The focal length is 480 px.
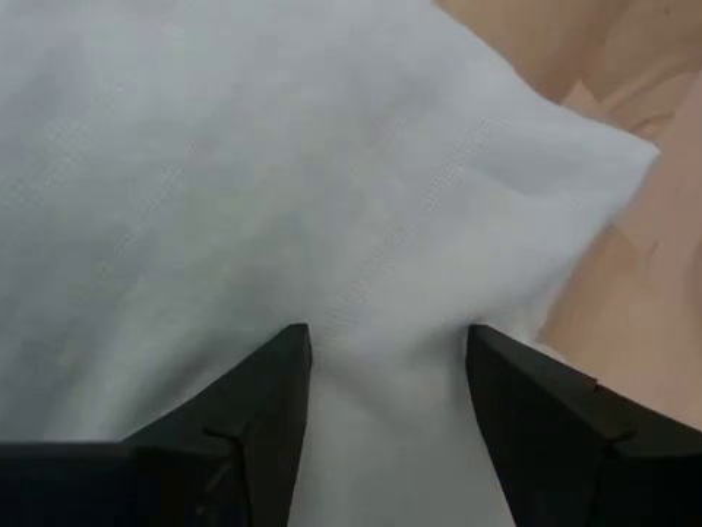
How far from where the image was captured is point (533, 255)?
0.112 meters

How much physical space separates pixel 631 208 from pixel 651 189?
0.049 ft

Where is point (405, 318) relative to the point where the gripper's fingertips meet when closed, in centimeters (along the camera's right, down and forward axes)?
(0.2, -0.8, -0.3)

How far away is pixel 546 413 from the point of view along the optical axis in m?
0.072

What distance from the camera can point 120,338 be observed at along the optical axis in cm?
9.1

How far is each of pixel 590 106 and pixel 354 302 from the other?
0.147 metres

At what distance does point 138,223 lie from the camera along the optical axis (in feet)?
0.300

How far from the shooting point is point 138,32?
0.093 metres

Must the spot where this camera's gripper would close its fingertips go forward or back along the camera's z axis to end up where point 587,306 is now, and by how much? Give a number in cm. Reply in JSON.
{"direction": "forward", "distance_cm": 7.4}

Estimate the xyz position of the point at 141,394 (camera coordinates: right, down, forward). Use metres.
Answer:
(-0.041, 0.026, 0.092)

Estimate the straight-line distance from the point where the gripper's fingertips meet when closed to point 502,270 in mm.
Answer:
31

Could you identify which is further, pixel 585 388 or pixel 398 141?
pixel 398 141

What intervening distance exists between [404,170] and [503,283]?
0.035m

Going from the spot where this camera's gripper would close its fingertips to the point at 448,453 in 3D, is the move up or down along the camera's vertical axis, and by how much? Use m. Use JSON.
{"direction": "down", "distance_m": 0.025}

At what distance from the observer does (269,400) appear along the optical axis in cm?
7.1

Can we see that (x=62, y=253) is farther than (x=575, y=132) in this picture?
No

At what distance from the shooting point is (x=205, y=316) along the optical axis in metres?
0.097

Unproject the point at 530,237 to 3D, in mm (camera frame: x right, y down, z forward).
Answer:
(43, -6, 113)

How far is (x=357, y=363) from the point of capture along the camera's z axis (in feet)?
0.345

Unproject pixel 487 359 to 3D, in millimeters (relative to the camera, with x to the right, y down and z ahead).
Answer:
(27, 19, 92)

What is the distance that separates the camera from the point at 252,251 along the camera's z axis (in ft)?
0.333

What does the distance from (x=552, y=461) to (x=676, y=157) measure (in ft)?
0.624

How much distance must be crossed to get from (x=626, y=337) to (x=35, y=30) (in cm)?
21.0
